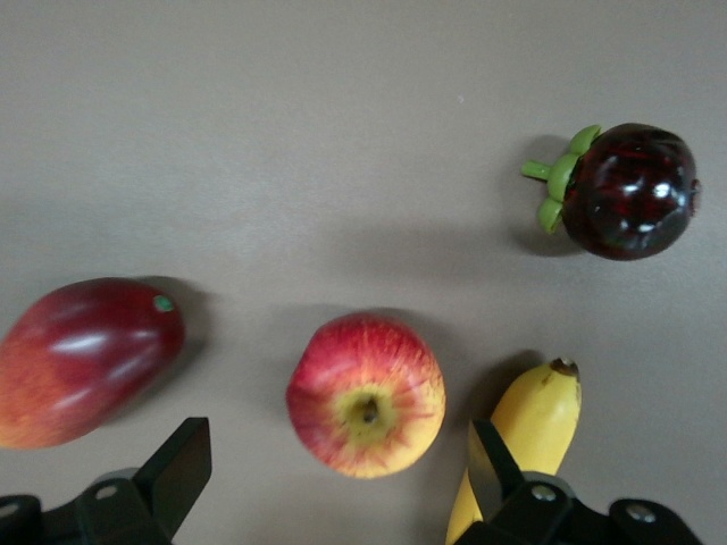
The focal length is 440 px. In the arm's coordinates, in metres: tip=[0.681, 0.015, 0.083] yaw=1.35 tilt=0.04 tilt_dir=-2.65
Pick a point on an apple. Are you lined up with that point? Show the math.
Apple: at (366, 393)
Going straight down, the gripper lands at: (344, 419)
Error right in the image ≈ 0.010 m
Error up in the image ≈ 0.010 m
Image right, in the arm's axes = (cos(yaw), sin(yaw)) = (cos(1.35), sin(1.35)) = (0.219, 0.976)
Image up, in the arm's axes = (-sin(yaw), cos(yaw)) = (-0.976, 0.219)
Move = error right × image right + error up × image up = 0.010 × (0.219, 0.976) + 0.010 × (-0.976, 0.219) = (-0.008, 0.012) m
Target = tip + move = (0.681, 0.015) + (-0.008, 0.012) = (0.673, 0.027) m
Length of the move = √((-0.008)² + 0.012²) = 0.014 m
Lined up (within 0.02 m)? 0.014 < 0.02, so yes
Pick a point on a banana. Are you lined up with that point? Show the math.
Banana: at (525, 436)
Going straight down, the gripper lands at: (344, 419)
Error right in the image ≈ 0.086 m
Error up in the image ≈ -0.020 m
Image right, in the arm's axes = (cos(yaw), sin(yaw)) = (cos(1.35), sin(1.35)) = (0.219, 0.976)
Image up, in the arm's axes = (-sin(yaw), cos(yaw)) = (-0.976, 0.219)
Move = error right × image right + error up × image up = 0.086 × (0.219, 0.976) + (-0.020) × (-0.976, 0.219) = (0.038, 0.080) m
Target = tip + move = (0.681, 0.015) + (0.038, 0.080) = (0.719, 0.095) m
Length of the move = √(0.038² + 0.080²) = 0.089 m
Lined up (within 0.02 m)? 0.089 ≥ 0.02, so no
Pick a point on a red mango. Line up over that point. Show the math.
Red mango: at (85, 358)
Going straight down, the gripper lands at: (344, 419)
Error right in the image ≈ -0.117 m
Error up in the image ≈ 0.026 m
Image right, in the arm's axes = (cos(yaw), sin(yaw)) = (cos(1.35), sin(1.35)) = (0.219, 0.976)
Image up, in the arm's axes = (-sin(yaw), cos(yaw)) = (-0.976, 0.219)
Move = error right × image right + error up × image up = -0.117 × (0.219, 0.976) + 0.026 × (-0.976, 0.219) = (-0.051, -0.108) m
Target = tip + move = (0.681, 0.015) + (-0.051, -0.108) = (0.630, -0.093) m
Length of the move = √((-0.051)² + (-0.108)²) = 0.119 m
Lined up before moving (within 0.02 m)? 0.119 ≥ 0.02, so no
